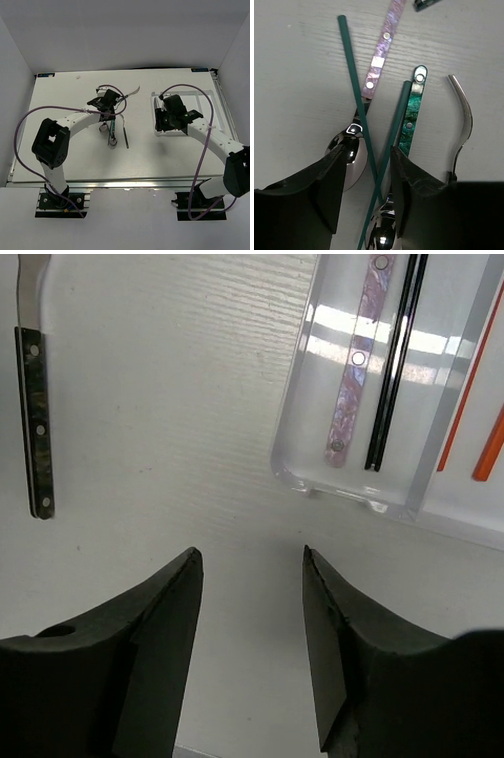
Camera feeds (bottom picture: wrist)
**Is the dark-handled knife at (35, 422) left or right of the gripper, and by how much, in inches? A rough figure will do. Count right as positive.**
-5

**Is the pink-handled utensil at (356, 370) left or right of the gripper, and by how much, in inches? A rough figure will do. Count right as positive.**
+2

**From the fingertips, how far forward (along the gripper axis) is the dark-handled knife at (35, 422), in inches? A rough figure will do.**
5

